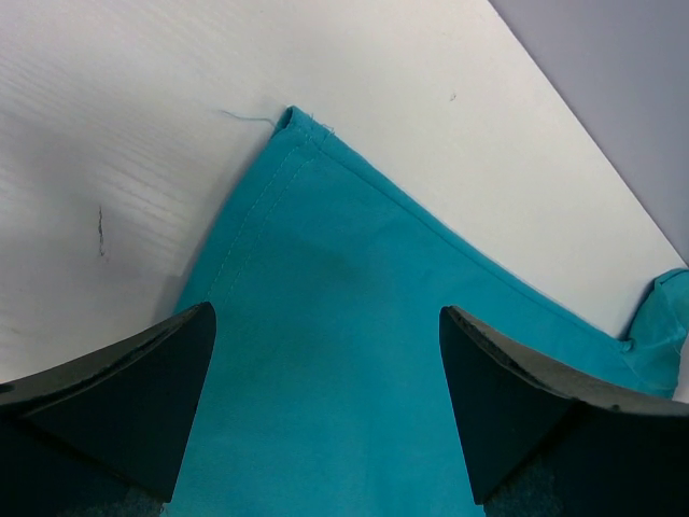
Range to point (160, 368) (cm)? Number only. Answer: 10.5
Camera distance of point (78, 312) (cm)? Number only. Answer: 14.9
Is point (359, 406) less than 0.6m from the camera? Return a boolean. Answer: True
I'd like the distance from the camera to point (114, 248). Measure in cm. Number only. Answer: 15.1
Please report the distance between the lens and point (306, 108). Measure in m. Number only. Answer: 0.180
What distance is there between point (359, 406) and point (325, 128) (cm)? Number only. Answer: 14.3
